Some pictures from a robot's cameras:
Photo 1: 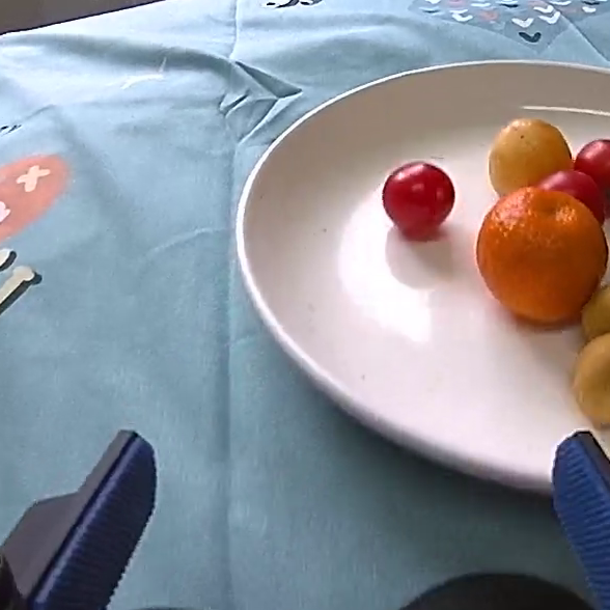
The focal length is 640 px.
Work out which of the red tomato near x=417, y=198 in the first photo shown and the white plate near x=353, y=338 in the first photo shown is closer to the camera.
The white plate.
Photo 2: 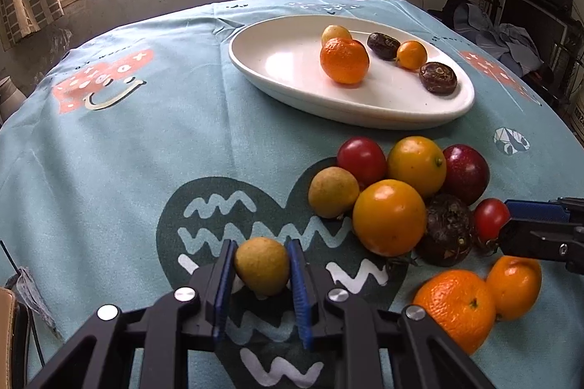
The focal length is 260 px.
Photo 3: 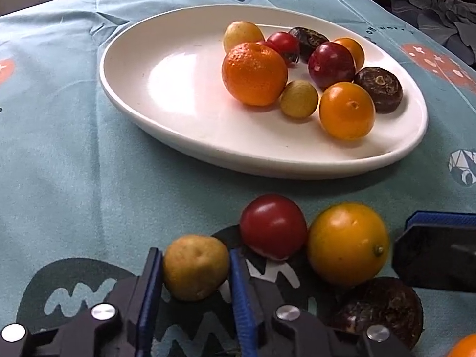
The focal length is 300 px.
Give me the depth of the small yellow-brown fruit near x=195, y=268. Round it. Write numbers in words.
Eleven centimetres.
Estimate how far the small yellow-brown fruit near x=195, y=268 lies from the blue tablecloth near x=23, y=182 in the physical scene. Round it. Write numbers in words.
Twelve centimetres.
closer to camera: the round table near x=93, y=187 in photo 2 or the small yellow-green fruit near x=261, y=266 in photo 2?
The small yellow-green fruit.
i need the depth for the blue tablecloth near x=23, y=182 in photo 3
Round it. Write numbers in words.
Sixteen centimetres.
